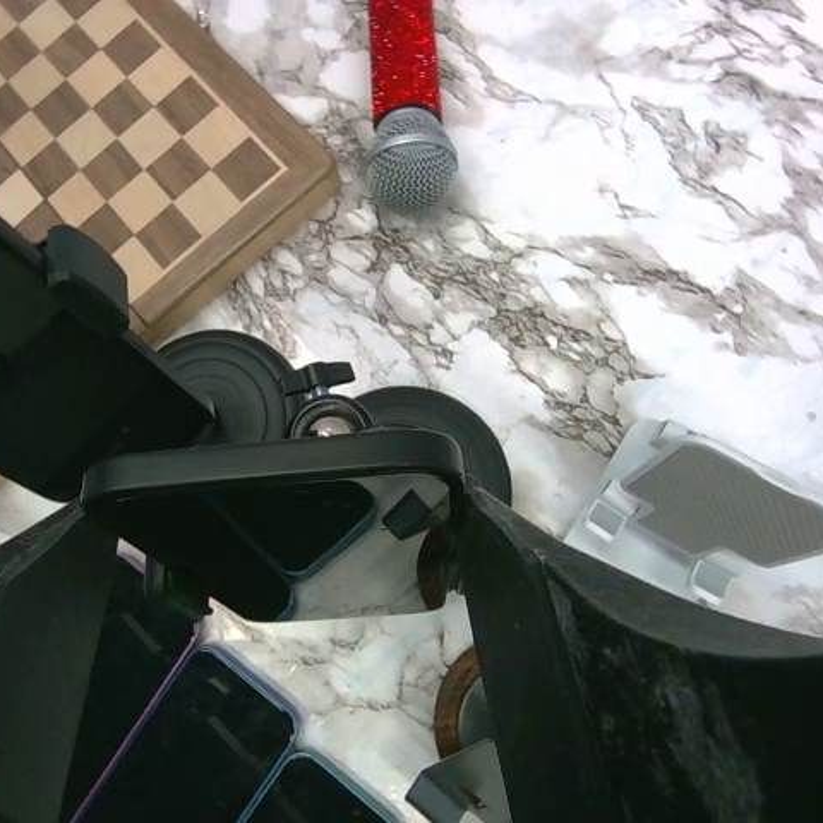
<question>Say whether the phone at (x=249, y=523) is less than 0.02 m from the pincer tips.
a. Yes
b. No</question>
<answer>a.</answer>
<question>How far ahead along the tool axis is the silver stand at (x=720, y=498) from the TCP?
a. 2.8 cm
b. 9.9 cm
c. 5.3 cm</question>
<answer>c.</answer>
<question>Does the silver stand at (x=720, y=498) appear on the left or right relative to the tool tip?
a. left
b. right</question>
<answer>b.</answer>
